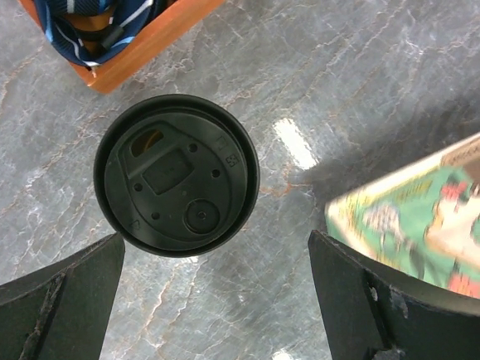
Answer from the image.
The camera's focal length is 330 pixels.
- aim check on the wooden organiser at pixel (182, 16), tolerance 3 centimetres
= No.
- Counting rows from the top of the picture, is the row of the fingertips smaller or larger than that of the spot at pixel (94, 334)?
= Smaller.
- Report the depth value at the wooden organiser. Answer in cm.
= 20.5
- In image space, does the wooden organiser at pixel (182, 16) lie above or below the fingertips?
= Above.
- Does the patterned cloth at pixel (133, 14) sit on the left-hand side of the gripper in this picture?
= Yes.
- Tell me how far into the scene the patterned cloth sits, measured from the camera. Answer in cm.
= 19.3
